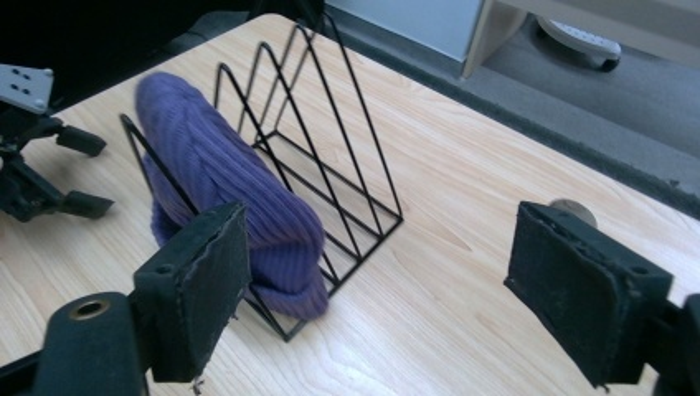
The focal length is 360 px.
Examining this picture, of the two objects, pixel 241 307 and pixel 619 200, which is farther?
pixel 619 200

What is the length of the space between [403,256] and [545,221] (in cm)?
25.8

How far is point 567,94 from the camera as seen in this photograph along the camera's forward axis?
1423 mm

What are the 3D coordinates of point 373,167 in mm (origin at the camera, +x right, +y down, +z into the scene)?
(27, -34, 401)

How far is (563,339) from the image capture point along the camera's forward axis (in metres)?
0.077

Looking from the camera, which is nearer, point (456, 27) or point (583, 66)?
point (456, 27)

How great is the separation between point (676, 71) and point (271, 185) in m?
2.037

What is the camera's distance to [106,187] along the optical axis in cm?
37.8

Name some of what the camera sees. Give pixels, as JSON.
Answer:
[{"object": "rack", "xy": [331, 165]}]

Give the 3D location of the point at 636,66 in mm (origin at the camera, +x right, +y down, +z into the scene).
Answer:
(1251, -571, 1552)

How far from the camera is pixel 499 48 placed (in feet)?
5.294

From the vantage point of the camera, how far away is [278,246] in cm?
23.7

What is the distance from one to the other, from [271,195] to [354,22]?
5.441ft

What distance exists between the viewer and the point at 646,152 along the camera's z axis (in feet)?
4.074

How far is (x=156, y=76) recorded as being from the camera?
19.4 cm

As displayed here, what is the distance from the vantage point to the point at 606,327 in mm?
65

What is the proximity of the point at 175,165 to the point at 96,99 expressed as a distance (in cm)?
37.7
